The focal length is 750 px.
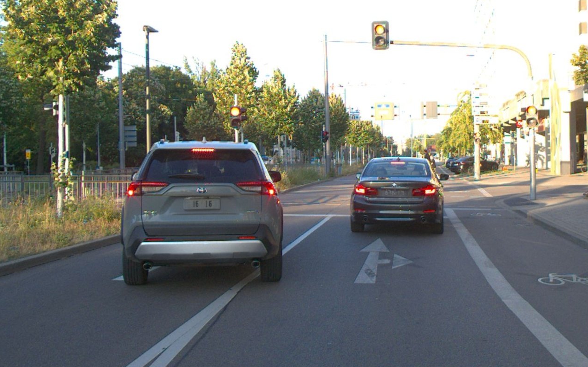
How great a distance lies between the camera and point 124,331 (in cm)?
668

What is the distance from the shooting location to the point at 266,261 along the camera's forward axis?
29.0 feet

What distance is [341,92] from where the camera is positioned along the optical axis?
7256cm

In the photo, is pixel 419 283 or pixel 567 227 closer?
pixel 419 283

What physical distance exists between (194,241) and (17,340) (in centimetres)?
217

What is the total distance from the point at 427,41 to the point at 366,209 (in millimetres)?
13108

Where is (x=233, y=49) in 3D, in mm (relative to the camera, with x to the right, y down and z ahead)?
(-2909, -6143, 36436)

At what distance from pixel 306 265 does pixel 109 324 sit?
3880mm

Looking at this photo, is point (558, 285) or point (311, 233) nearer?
point (558, 285)

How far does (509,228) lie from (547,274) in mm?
6001

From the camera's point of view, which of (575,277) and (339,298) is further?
(575,277)

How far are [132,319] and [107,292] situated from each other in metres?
1.51

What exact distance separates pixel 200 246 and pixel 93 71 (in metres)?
9.22

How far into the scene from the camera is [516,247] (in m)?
12.0

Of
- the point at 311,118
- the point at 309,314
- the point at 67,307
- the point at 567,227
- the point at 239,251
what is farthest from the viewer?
the point at 311,118

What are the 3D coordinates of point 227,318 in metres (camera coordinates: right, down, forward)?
(-0.64, 1.26, 7.49)

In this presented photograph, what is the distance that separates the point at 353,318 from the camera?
6986mm

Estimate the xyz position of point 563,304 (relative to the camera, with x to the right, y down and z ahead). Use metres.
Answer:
(2.75, 1.19, 7.51)

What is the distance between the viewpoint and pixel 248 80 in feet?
117

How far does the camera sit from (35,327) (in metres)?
6.84

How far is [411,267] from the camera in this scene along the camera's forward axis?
10157 mm

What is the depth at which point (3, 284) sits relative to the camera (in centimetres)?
907

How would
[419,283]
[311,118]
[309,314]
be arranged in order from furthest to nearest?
[311,118]
[419,283]
[309,314]
